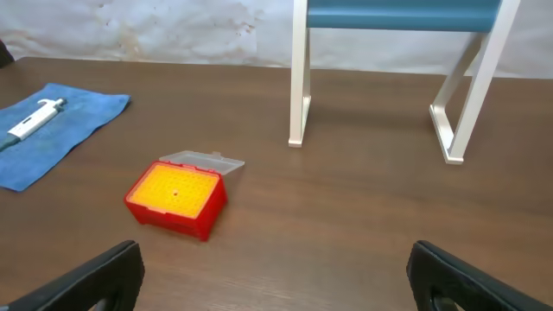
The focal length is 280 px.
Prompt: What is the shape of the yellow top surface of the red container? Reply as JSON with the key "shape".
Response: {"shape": "rectangular"}

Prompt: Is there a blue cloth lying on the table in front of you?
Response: Yes, a blue cloth is lying on the left side of the table.

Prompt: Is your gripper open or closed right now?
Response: It is open.

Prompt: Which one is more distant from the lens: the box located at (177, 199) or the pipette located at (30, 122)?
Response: the pipette

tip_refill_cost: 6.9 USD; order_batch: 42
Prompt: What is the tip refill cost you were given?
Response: 6.9 USD

